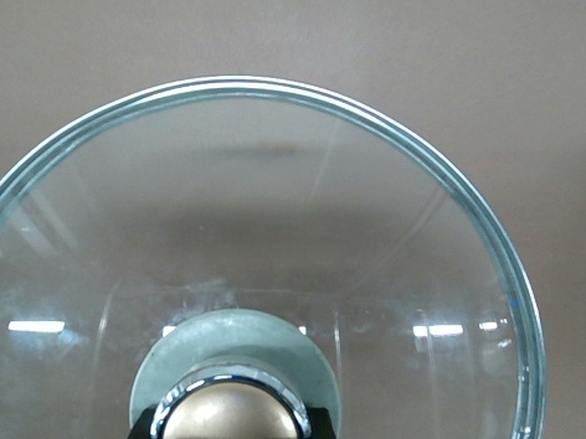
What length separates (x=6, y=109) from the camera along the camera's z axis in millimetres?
351

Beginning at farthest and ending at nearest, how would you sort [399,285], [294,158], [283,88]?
[399,285]
[294,158]
[283,88]

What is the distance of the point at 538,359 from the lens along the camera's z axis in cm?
18.8

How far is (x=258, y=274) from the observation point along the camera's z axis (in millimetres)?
356

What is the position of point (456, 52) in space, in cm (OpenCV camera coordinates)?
(11.5, -11.7, 35.3)

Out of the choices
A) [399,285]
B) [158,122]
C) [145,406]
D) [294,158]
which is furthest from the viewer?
[399,285]

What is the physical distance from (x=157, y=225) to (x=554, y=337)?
330 millimetres

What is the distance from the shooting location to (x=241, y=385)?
0.13 metres

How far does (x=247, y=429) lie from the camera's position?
132mm

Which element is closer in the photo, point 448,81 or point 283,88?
point 283,88

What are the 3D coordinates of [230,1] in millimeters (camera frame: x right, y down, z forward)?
(-44, -151, 342)

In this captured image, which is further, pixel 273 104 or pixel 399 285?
pixel 399 285

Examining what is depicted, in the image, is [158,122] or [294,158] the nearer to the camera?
[158,122]

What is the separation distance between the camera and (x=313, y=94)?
0.18 meters

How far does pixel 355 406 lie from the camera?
14.42 inches

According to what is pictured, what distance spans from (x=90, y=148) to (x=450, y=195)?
0.674ft

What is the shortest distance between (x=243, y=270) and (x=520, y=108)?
9.21 inches

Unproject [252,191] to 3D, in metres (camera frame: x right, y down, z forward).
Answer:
(-0.028, -0.019, 0.333)

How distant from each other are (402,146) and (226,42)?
20.8cm

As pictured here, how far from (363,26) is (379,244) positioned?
0.503 ft

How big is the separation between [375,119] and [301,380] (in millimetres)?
98

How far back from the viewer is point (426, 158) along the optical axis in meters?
0.19

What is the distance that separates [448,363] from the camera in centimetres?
34.0
